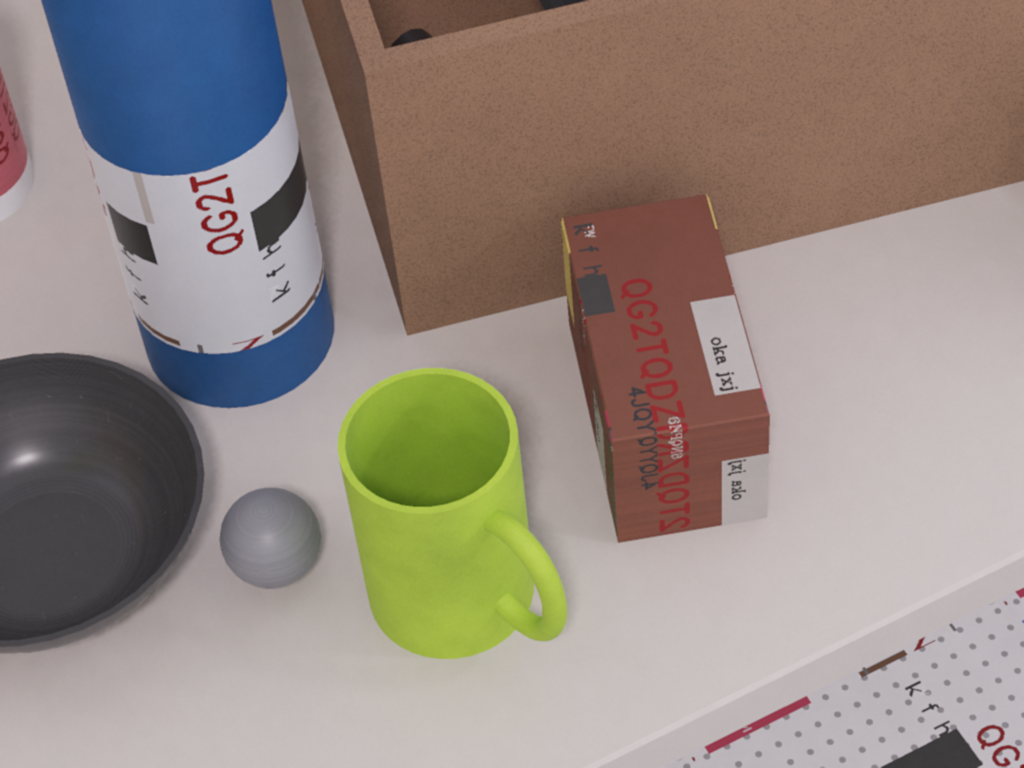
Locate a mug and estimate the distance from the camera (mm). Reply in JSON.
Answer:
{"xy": [454, 549], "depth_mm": 957}

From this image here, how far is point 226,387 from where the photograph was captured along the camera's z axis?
1096mm

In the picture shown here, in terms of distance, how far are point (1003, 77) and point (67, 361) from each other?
434 mm

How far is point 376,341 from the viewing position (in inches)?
44.36

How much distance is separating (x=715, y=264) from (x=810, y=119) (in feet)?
0.30

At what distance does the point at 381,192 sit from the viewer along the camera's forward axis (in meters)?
1.06

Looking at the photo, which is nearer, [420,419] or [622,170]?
[420,419]

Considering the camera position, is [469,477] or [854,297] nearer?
[469,477]

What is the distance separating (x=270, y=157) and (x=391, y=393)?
0.368 feet

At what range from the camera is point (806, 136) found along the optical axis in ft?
3.59

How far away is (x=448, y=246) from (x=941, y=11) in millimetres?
237

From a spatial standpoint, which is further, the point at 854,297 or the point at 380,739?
the point at 854,297

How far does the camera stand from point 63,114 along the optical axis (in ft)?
4.04

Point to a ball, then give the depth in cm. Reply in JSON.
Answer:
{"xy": [270, 538], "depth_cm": 101.6}

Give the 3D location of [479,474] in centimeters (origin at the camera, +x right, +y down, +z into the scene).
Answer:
(-1.4, 3.8, 102.5)

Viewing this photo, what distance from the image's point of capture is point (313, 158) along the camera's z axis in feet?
3.94

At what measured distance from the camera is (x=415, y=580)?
0.97 metres

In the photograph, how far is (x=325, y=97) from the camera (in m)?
1.23

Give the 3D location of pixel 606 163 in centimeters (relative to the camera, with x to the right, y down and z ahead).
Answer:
(4.1, -9.6, 107.3)
